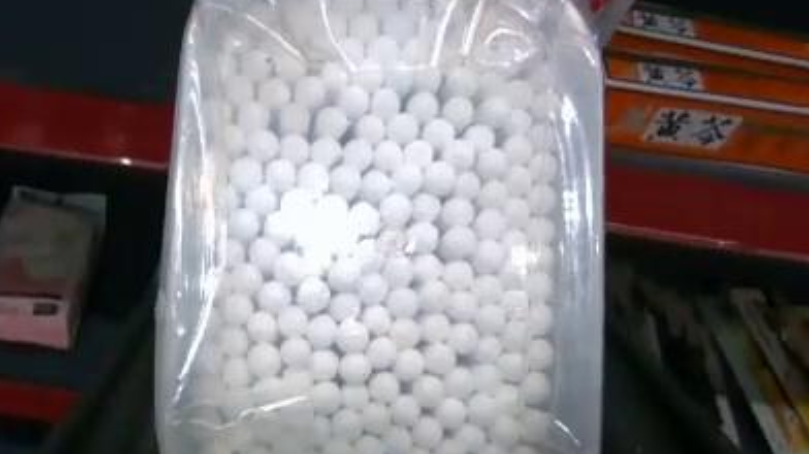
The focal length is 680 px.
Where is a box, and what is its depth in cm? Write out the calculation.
Position in the image: (741, 110)
Endpoints: (755, 166), (770, 64)
Apparent size = sqrt((770 - 755)**2 + (166 - 64)**2) = 103 px
Physical size ~ 5.8 cm
Distance = focal length * physical size / apparent size = 680 * 5.8 / 103 = 38.3 cm
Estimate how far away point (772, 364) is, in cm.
79.4
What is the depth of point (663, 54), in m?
0.381
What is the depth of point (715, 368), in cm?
78.0
